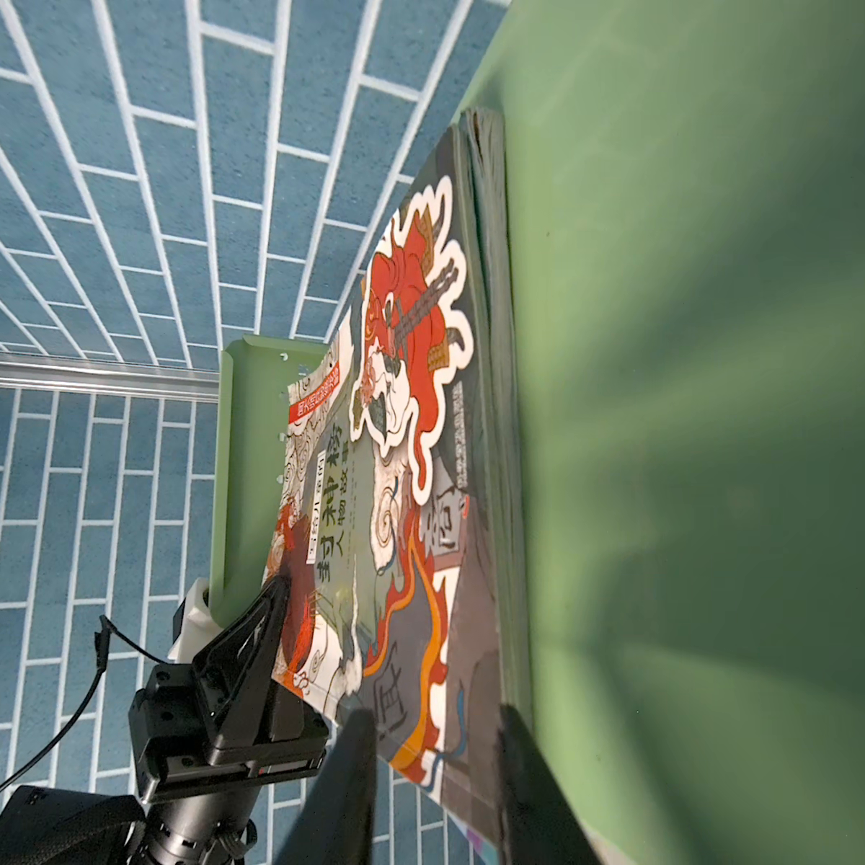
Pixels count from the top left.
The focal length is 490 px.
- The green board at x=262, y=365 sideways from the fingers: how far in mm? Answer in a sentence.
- Taken left-right from the claw, the green board at x=262, y=365 is located 120 millimetres to the left.
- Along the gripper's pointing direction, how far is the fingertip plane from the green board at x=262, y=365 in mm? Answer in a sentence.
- The axial distance from the jaws to the green board at x=262, y=365 is 301 millimetres.
